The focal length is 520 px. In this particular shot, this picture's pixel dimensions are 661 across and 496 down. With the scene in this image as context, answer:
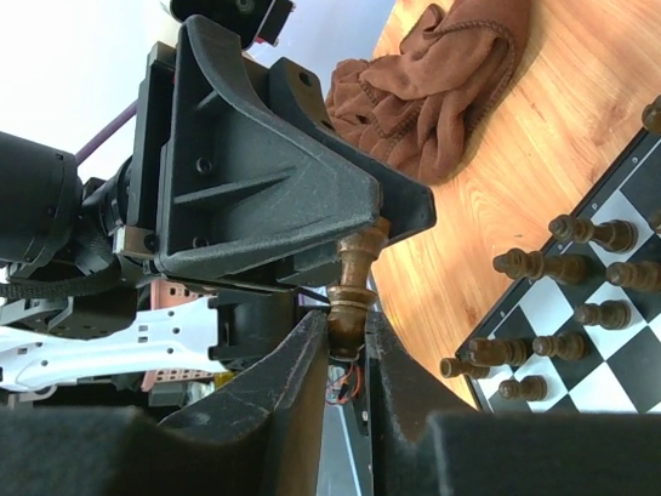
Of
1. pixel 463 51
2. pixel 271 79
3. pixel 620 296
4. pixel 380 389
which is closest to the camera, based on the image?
pixel 380 389

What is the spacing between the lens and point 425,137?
0.429m

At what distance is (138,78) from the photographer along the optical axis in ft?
2.020

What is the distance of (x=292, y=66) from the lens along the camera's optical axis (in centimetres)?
22.8

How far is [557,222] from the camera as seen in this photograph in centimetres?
23.7

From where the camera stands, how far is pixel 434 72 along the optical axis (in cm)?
38.5

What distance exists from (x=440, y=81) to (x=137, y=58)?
0.376 meters

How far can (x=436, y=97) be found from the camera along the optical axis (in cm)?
40.9

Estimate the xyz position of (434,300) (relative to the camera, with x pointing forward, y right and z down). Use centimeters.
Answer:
(43.5, 8.9, 4.4)

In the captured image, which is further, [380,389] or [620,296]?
[620,296]

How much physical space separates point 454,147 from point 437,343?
16.0 cm

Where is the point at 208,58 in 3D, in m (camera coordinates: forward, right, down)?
(0.188, -0.043, -0.067)

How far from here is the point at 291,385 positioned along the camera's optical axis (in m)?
0.091

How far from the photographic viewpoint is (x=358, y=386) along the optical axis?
53.6 centimetres

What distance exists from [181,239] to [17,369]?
372 millimetres

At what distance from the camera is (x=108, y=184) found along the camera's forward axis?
0.810 feet

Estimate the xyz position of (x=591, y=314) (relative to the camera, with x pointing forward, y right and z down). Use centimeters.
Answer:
(24.1, 12.5, 3.2)

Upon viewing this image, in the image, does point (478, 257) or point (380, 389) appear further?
point (478, 257)

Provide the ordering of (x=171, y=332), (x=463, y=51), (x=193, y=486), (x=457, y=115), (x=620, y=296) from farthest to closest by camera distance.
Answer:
(x=171, y=332)
(x=457, y=115)
(x=463, y=51)
(x=620, y=296)
(x=193, y=486)

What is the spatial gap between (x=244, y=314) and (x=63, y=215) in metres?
0.248

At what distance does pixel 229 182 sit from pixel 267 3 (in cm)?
11.5

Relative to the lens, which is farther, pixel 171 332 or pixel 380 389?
pixel 171 332

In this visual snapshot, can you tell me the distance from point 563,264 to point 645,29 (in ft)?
0.446
